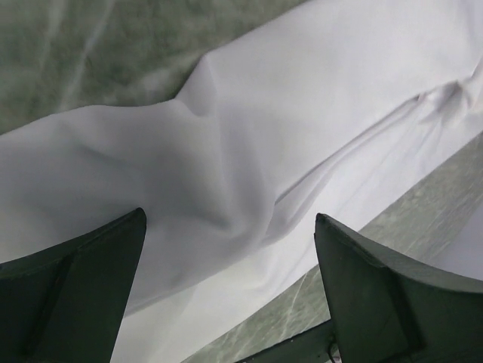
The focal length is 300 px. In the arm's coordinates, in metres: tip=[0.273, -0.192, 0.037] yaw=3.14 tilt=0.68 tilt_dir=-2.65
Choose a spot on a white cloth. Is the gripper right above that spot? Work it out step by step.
White cloth: at (324, 113)
Spot straight below the gripper: (214, 204)
Error right in the picture ≈ 0.083 m
Error up in the picture ≈ 0.033 m
Picture right, in the arm's axes = (cos(yaw), sin(yaw)) = (cos(3.14), sin(3.14)) = (-1.000, 0.002)
Picture up, in the arm's axes = (-sin(yaw), cos(yaw)) = (-0.002, -1.000)
Move = error right × picture right + error up × picture up = 0.083 × (-1.000, 0.002) + 0.033 × (-0.002, -1.000) = (-0.083, -0.033) m
New position = tip + move = (0.273, -0.192) + (-0.083, -0.033) = (0.190, -0.225) m
Distance to move = √((-0.083)² + (-0.033)²) = 0.089 m
Lined up (within 0.02 m)? 0.089 ≥ 0.02, so no
